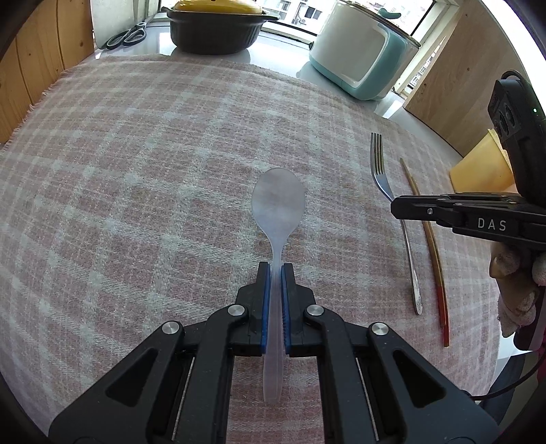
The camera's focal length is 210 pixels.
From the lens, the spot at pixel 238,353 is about 0.07 meters away.
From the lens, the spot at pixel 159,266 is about 0.12 meters away.
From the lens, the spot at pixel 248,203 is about 0.15 meters away.
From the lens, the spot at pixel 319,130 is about 0.21 meters away.
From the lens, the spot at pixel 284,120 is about 0.20 meters away.
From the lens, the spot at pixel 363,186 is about 0.20 meters away.
